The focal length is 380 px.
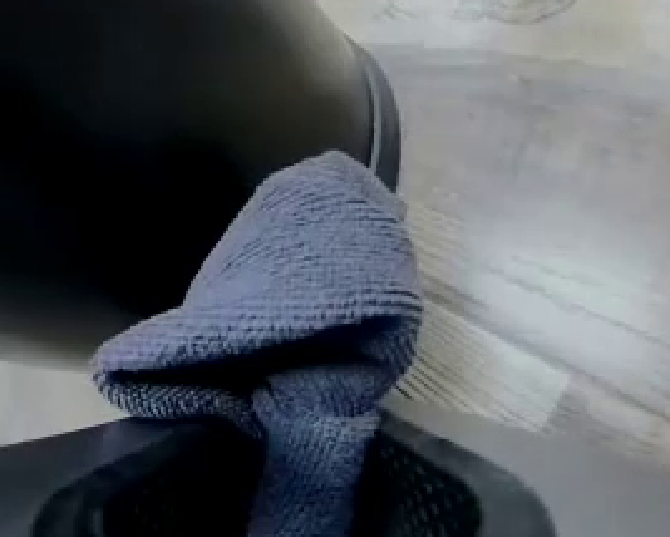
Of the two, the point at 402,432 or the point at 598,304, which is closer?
the point at 402,432

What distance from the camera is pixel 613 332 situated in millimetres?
102

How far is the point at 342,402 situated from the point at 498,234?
81mm

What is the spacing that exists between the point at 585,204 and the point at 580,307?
33 millimetres

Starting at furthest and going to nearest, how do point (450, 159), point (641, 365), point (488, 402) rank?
point (450, 159), point (488, 402), point (641, 365)

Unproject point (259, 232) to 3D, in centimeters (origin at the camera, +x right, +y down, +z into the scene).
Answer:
(-1.6, -0.8, 7.9)

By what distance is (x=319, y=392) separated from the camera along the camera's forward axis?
0.265 feet

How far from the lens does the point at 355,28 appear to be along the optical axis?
0.615 ft

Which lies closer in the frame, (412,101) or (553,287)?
(553,287)

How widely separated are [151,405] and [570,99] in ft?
0.53

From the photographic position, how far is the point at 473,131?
13.9 cm

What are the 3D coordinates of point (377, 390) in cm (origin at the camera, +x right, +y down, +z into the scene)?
(1.0, 2.8, 8.8)

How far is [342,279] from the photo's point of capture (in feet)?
0.24

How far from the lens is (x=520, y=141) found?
0.13m

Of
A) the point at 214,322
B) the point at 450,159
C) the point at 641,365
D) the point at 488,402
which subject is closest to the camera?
the point at 214,322

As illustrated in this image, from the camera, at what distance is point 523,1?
13.5 centimetres

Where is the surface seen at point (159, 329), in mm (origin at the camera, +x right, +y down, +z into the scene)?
(-35, 13, 73)

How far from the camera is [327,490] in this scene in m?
0.08

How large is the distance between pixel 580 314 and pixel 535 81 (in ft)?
0.29

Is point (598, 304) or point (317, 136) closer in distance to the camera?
point (598, 304)

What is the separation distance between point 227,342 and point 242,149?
5.6cm

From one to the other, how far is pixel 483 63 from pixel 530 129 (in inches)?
1.53

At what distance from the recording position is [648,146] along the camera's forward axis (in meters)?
0.10
